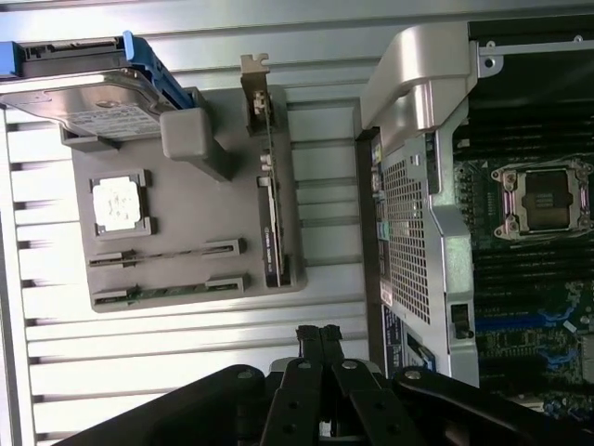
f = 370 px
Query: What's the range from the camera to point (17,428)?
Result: 375 millimeters, roughly.
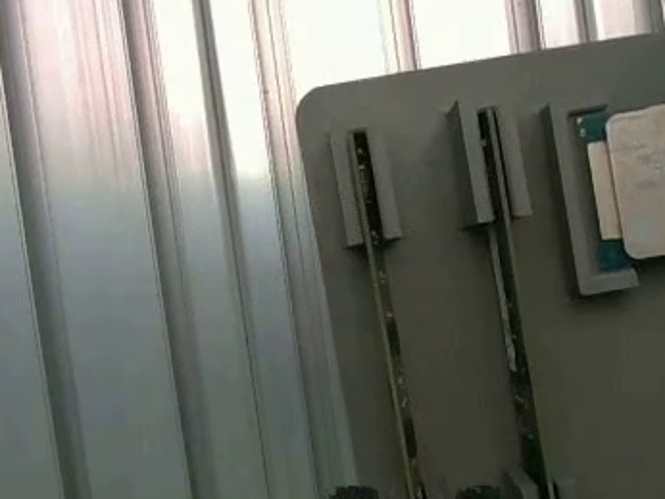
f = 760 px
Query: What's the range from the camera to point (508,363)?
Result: 226 millimeters, roughly.
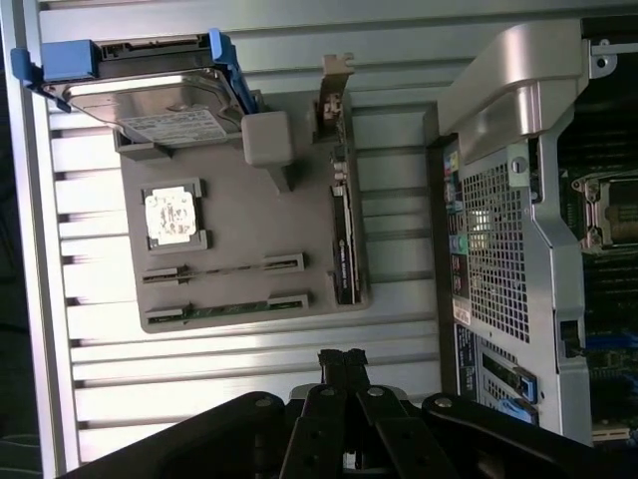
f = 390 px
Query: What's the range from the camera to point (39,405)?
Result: 372 millimeters, roughly.
